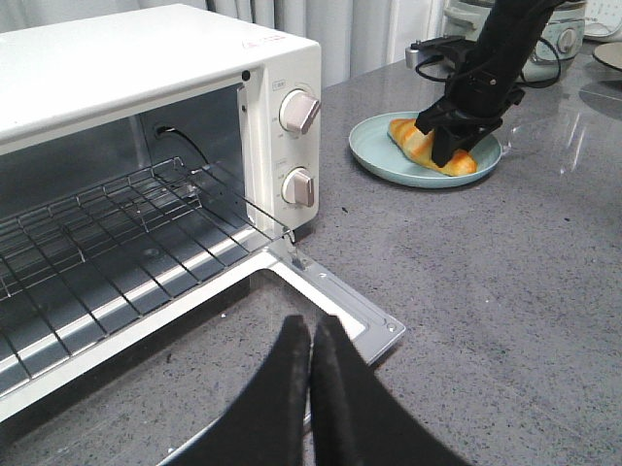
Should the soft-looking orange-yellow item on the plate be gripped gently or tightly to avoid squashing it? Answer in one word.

Gently

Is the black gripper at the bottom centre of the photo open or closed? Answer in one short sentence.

The gripper is closed.

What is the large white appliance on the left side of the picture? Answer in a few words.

A toaster oven

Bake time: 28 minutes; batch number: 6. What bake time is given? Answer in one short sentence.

The bake time is 28 minutes.

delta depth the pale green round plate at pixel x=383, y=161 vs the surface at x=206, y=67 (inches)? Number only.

11.8

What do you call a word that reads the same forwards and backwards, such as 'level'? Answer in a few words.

A palindrome

